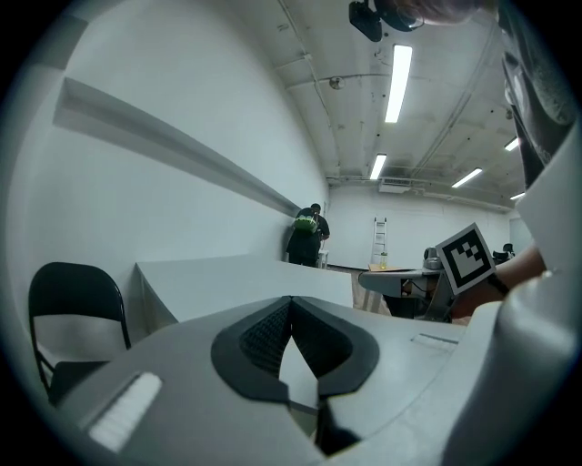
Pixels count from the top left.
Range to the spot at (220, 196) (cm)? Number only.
96.1
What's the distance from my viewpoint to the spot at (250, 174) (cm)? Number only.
105.6
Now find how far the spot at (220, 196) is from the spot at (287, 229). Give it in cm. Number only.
129.7
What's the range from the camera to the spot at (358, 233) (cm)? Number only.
412.1
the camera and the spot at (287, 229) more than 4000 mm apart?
no
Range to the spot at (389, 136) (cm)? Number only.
219.0
